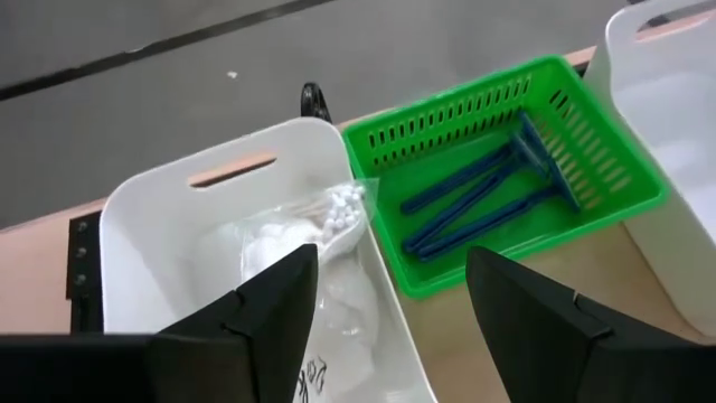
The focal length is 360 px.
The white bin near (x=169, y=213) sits 23 cm from the camera.
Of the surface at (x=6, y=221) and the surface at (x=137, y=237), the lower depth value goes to the surface at (x=137, y=237).
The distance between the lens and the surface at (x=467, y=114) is 25 cm.
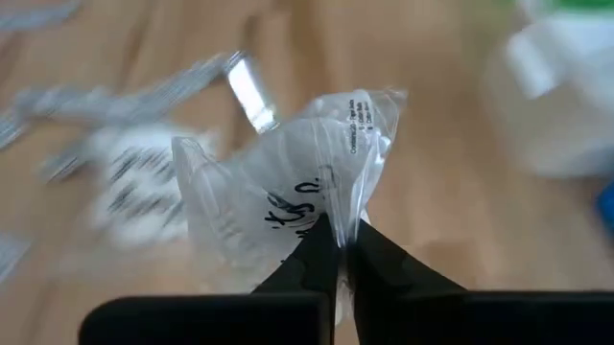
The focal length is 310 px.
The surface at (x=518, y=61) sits 23 cm from the camera.
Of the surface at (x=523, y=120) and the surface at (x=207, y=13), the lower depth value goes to the surface at (x=523, y=120).
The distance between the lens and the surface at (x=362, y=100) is 11 cm.
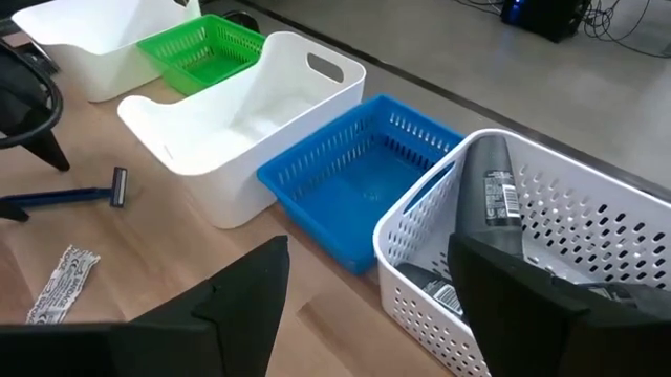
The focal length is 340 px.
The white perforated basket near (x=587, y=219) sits 24 cm from the camera.
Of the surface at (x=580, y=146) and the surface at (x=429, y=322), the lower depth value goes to the surface at (x=429, y=322).
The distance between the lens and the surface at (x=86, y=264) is 27 cm.
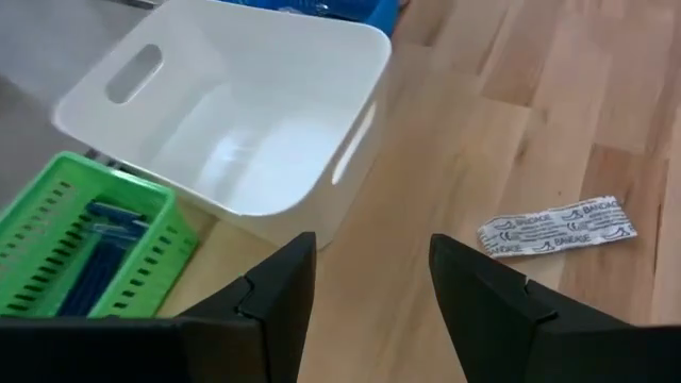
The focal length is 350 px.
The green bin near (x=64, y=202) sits 24 cm from the camera.
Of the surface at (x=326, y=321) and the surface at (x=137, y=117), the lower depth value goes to the surface at (x=326, y=321).
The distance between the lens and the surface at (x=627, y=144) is 23 cm.
